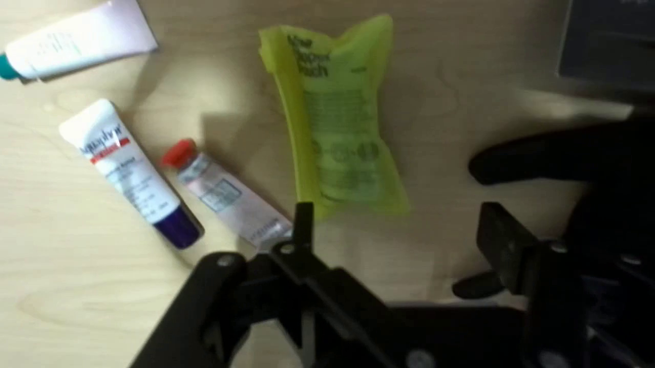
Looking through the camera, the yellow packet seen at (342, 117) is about eighteen centimetres away.
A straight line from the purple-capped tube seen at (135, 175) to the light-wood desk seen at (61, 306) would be thirteen centimetres long.
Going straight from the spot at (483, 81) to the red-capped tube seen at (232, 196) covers fourteen centimetres.
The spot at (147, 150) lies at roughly twenty centimetres from the camera.
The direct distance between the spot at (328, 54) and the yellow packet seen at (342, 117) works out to three centimetres.
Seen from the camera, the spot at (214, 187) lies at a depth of nineteen centimetres.
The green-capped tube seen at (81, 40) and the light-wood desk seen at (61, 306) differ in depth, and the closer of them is the green-capped tube.
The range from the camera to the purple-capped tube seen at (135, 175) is nineteen centimetres.
